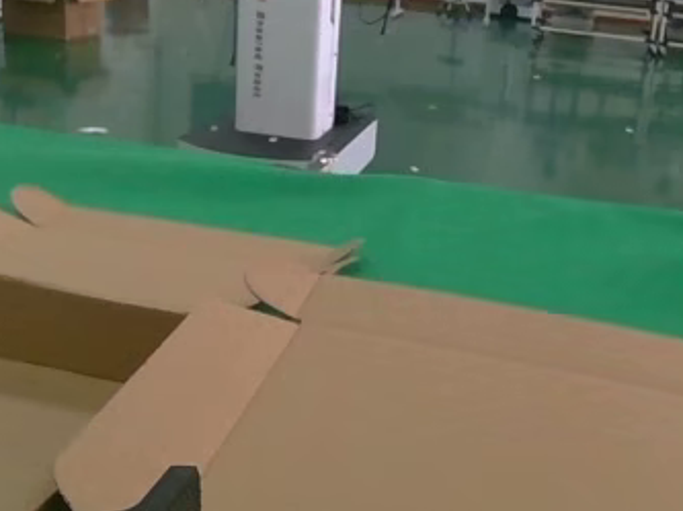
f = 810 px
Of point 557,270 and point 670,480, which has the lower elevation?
It's point 557,270.
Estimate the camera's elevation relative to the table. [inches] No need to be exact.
The camera is at 11 in.
